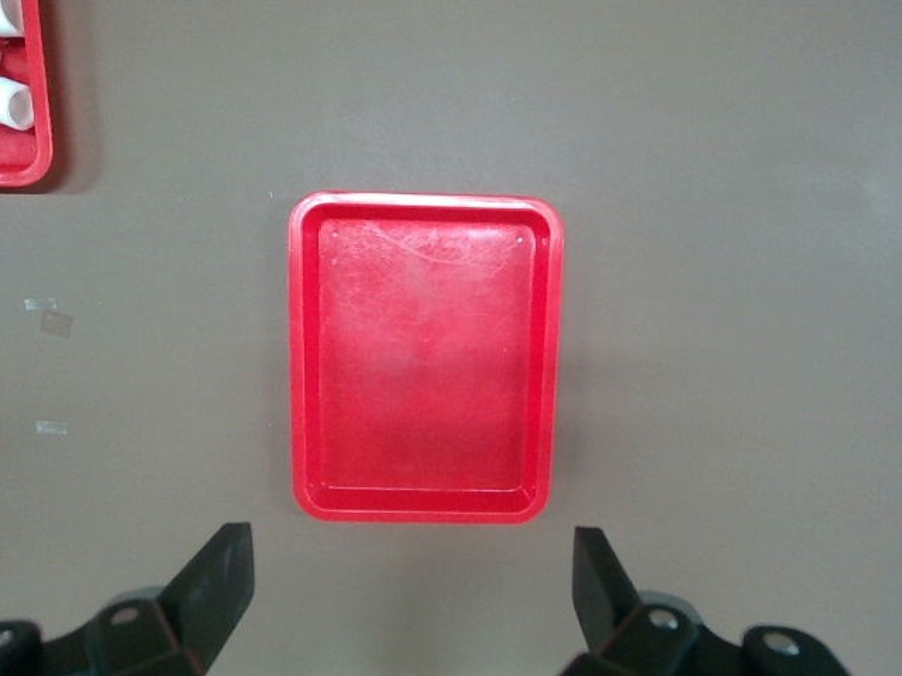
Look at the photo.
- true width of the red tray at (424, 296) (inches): 10.3
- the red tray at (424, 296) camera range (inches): 22.0
